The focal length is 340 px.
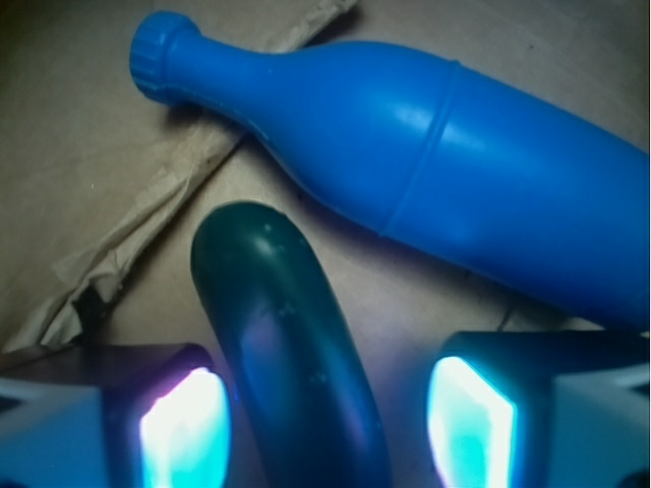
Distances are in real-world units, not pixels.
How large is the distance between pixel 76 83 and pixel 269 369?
0.271 ft

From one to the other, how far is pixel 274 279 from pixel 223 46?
45 mm

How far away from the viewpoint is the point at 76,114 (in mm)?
77

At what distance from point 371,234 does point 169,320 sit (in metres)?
0.05

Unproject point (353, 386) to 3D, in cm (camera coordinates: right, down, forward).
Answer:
(0.7, 2.3, 5.6)

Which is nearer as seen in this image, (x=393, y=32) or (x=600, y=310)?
(x=600, y=310)

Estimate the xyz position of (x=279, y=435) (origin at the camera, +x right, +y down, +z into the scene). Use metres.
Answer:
(-0.005, 0.031, 0.055)

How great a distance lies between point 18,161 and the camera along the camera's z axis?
7.6 cm

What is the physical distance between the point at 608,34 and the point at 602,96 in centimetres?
1.8

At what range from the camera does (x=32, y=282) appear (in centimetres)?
7.0

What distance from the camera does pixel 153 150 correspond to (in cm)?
7.6

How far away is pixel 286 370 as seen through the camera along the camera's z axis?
0.179ft

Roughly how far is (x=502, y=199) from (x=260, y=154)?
5.0 centimetres

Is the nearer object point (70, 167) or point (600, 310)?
point (600, 310)

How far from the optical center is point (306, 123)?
0.06m

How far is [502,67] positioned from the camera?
0.08m

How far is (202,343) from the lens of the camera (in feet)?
0.24

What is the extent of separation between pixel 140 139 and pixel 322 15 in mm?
51

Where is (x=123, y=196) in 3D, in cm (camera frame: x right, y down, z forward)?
(-4.2, -1.2, 7.4)

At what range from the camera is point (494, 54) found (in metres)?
0.08
